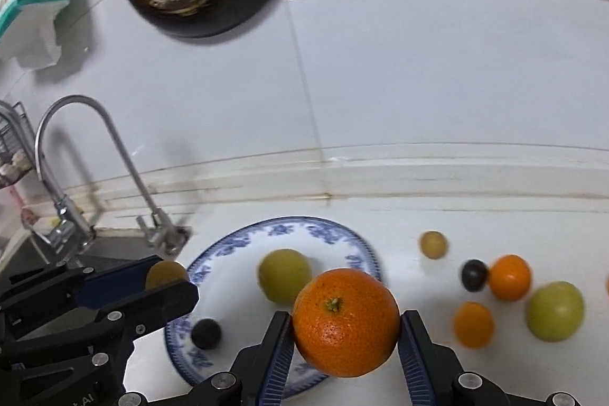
gripper aperture needed for the large orange seen at (346, 321), in metres? Just the number.
0.037
Which is at less depth: the small tan fruit seen at (433, 243) or the large orange seen at (346, 321)?
large orange
From the camera's point of view, which is nearer: the dark plum-like fruit seen at (474, 275) or the green apple-like fruit seen at (555, 311)?
green apple-like fruit
